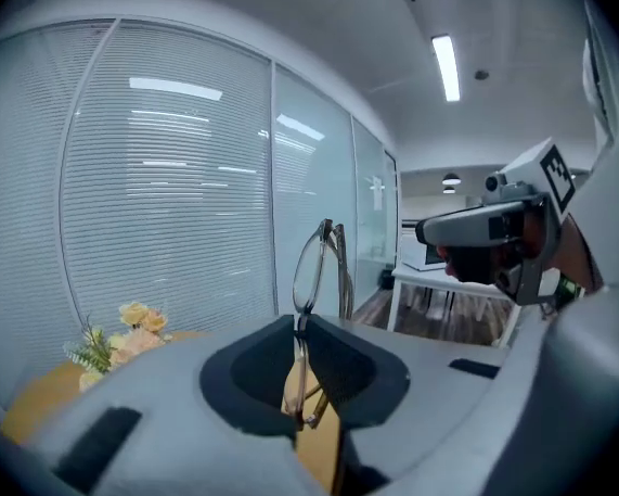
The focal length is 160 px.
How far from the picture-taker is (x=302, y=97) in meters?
1.02

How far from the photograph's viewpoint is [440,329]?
4.632 ft

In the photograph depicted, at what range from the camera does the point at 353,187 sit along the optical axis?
1660 millimetres

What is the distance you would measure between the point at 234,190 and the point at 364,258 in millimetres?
1672

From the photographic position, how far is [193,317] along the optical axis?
2.261 ft

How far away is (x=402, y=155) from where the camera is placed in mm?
2984

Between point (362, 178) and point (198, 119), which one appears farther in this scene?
point (362, 178)

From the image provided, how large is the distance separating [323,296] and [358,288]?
681 millimetres

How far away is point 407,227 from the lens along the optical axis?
3.74 meters

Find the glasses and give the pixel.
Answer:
(317,268)

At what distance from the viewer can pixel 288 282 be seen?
1124 mm

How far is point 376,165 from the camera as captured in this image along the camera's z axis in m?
2.15

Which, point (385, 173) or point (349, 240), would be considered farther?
point (385, 173)

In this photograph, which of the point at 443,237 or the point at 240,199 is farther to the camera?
the point at 240,199

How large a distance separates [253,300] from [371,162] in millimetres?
2173

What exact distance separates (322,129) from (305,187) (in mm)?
616

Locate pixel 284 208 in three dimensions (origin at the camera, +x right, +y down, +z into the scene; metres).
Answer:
(-0.160, -0.251, 1.023)

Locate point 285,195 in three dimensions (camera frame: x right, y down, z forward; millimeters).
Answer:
(-154, -338, 1019)
